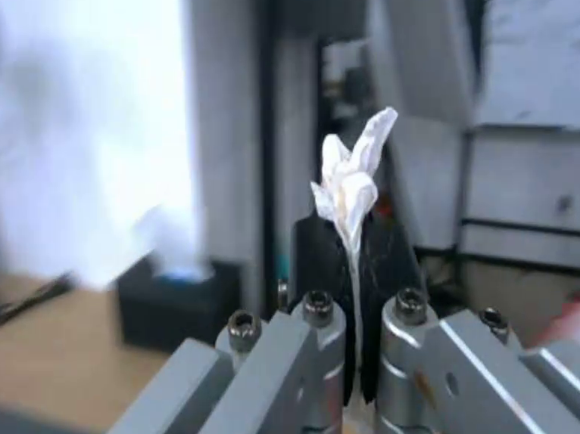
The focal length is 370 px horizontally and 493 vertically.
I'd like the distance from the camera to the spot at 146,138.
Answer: 0.70 meters
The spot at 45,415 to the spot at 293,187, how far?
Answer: 0.83 meters
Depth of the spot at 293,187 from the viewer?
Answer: 1.24 meters
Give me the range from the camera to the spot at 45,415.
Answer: 0.56 meters
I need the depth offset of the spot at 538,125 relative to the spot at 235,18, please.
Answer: 1.64 meters
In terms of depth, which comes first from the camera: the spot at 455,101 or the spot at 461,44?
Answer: The spot at 461,44
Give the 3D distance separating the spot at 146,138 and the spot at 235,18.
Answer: 0.26 meters
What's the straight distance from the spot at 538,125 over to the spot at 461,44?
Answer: 1.52 meters
